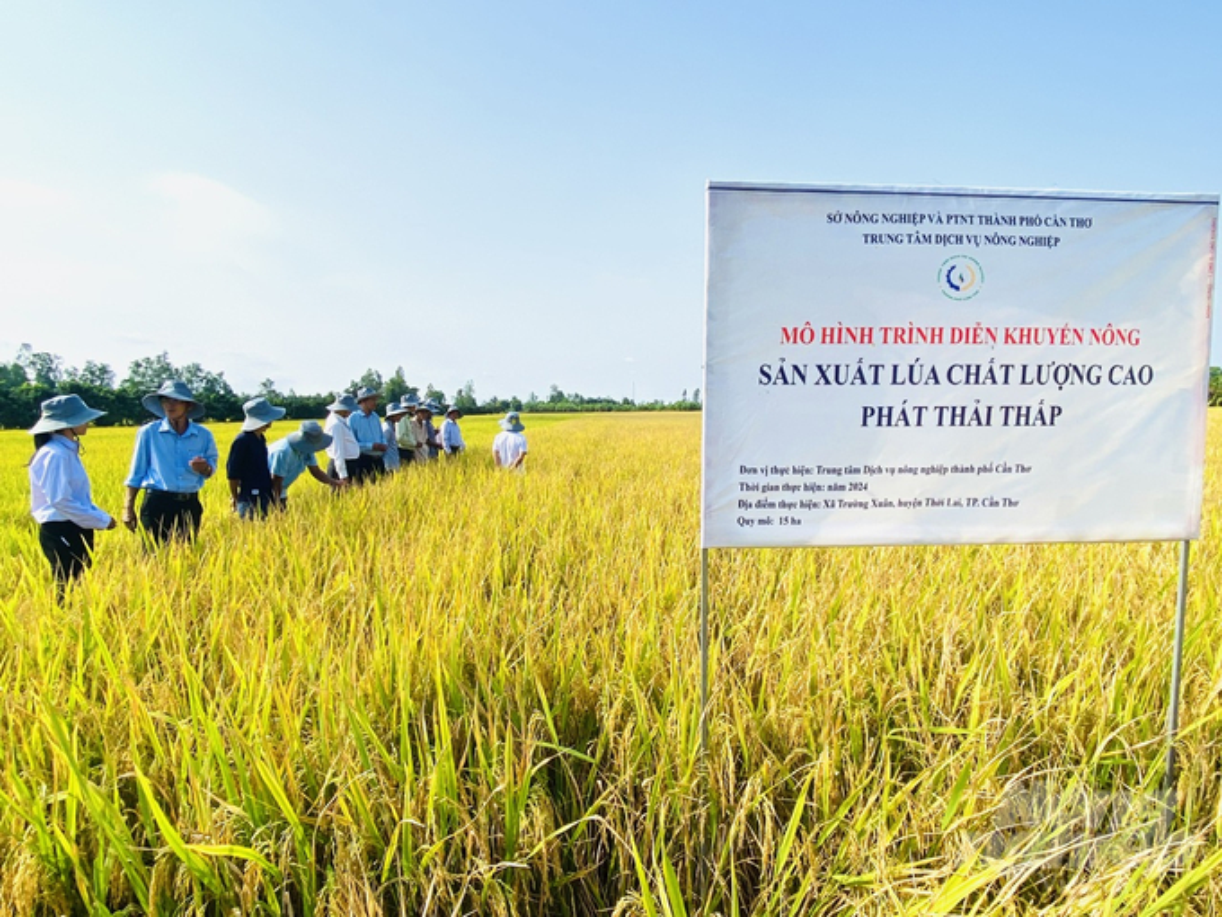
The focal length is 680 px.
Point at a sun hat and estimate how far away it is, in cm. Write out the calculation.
Position in the image: (63, 414)
Edges: (31, 428), (103, 410)
Span in the image = √((103 − 31)² + (428 − 410)²) = 74 px
True span ≈ 41.2 cm
Depth = focal length × true span / span in the image = 680 × 41.2 / 74 = 378.6 cm
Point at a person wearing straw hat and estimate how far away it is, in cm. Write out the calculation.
Position in the image: (63, 489)
Edges: (60, 396), (61, 596)
Span in the image = √((61 − 60)² + (596 − 396)²) = 200 px
True span ≈ 110.5 cm
Depth = focal length × true span / span in the image = 680 × 110.5 / 200 = 375.7 cm
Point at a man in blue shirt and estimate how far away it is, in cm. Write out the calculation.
Position in the image: (169, 466)
Edges: (160, 542), (178, 380)
Span in the image = √((178 − 160)² + (542 − 380)²) = 163 px
True span ≈ 108.8 cm
Depth = focal length × true span / span in the image = 680 × 108.8 / 163 = 453.9 cm
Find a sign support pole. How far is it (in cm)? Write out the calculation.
Position in the image: (1174, 700)
Edges: (1167, 833), (1185, 542)
Span in the image = √((1185 − 1167)² + (833 − 542)²) = 292 px
True span ≈ 94.0 cm
Depth = focal length × true span / span in the image = 680 × 94.0 / 292 = 218.9 cm
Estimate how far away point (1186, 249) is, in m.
2.19
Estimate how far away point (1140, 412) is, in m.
2.23
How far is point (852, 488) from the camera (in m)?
2.20
